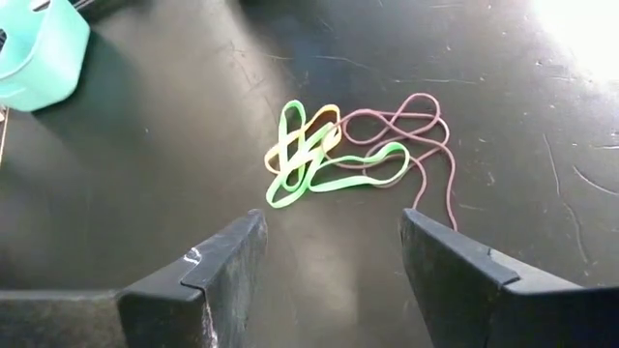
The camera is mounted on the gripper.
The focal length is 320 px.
Up/down to aim the fingers at the teal basket near [40, 48] (camera frame) = up
TCP approach distance the teal basket near [40, 48] (m) = 0.27
the teal basket near [40, 48] horizontal side vs hand = left
